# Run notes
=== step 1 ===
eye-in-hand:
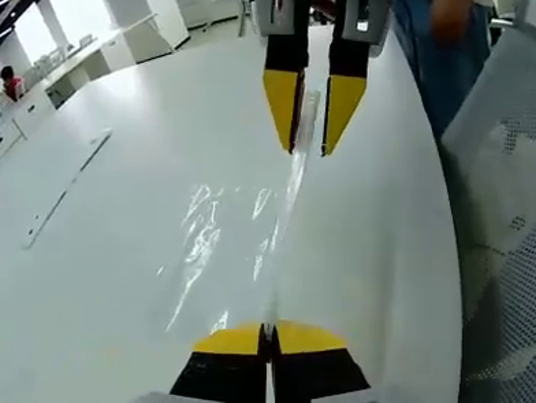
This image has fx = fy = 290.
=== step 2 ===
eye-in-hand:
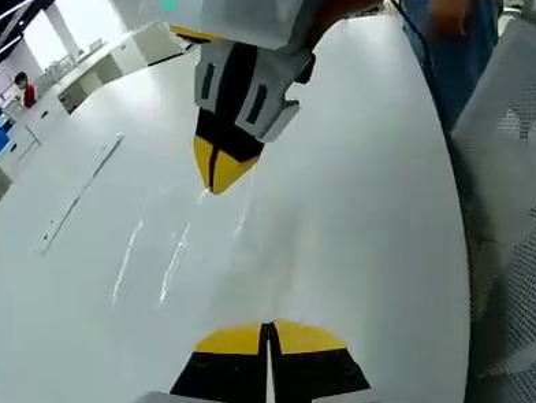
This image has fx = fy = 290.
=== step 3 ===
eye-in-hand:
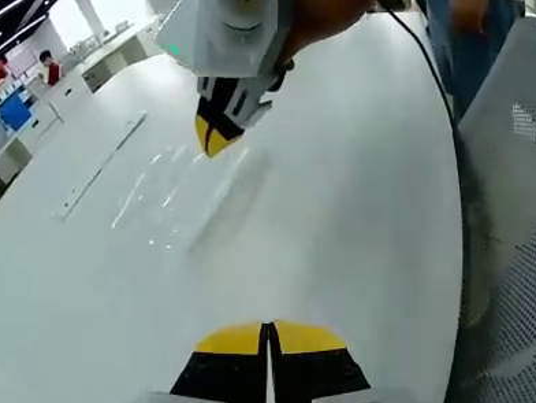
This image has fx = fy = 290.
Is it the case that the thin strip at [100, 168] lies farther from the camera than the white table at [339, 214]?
yes
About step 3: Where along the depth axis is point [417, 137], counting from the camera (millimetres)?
303 mm
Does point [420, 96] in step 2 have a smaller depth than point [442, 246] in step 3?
no
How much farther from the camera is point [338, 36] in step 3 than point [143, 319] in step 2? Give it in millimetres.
314 mm
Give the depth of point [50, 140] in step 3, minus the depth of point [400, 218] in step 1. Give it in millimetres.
607 mm
